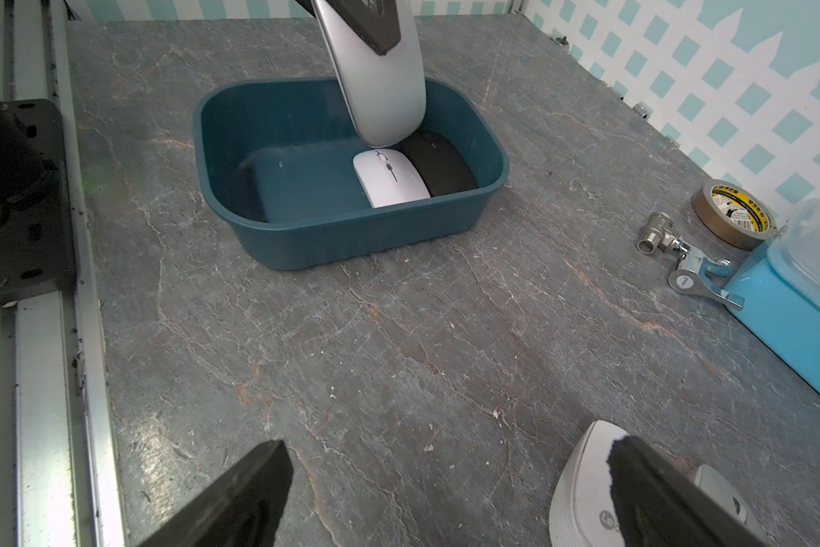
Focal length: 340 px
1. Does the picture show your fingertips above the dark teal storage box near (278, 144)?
No.
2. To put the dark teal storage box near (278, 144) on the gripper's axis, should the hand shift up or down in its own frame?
Up.
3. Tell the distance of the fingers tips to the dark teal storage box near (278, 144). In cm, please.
About 34.7 centimetres.
